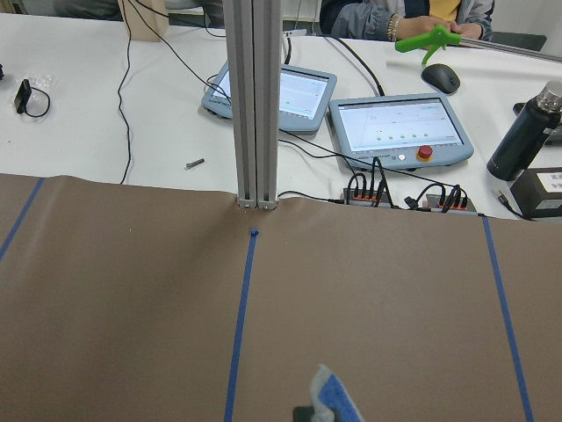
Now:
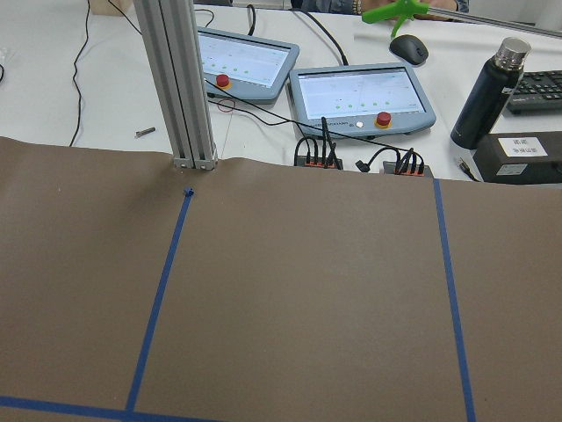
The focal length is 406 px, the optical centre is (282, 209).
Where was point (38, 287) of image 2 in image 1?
[123, 329]
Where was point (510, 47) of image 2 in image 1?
[553, 91]
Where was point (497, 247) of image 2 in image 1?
[548, 286]
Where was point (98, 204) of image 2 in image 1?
[170, 245]
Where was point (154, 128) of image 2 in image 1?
[204, 160]
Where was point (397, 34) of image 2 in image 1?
[428, 62]
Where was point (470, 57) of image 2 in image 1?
[500, 85]
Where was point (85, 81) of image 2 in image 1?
[131, 110]
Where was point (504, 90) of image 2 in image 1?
[545, 130]
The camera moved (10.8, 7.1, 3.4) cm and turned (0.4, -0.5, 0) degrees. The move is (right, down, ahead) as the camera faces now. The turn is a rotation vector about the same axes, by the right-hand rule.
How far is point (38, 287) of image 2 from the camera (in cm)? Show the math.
Same point in image 1: (123, 329)
Lens distortion: small
With the camera's turn undone = (123, 329) rotated by (-0.4, 0.5, 0) degrees = (127, 332)
Shift in x = 127 - 38 = 89 px
Pixels from centre = 127 - 282 = -155 px
Depth = (focal length * move right - pixels from centre * move ahead) / shift = (406 * 10.8 - (-155) * 3.4) / 89 = (4384.8 - (-527)) / 89 = 4911.8 / 89 = 55.2 cm
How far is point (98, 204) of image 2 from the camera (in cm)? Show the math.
Same point in image 1: (170, 245)
Lens distortion: small
With the camera's turn undone = (170, 245) rotated by (-0.4, 0.5, 0) degrees = (174, 248)
Shift in x = 174 - 98 = 76 px
Pixels from centre = 174 - 282 = -108 px
Depth = (focal length * move right - pixels from centre * move ahead) / shift = (406 * 10.8 - (-108) * 3.4) / 76 = (4384.8 - (-367.2)) / 76 = 4752 / 76 = 62.5 cm
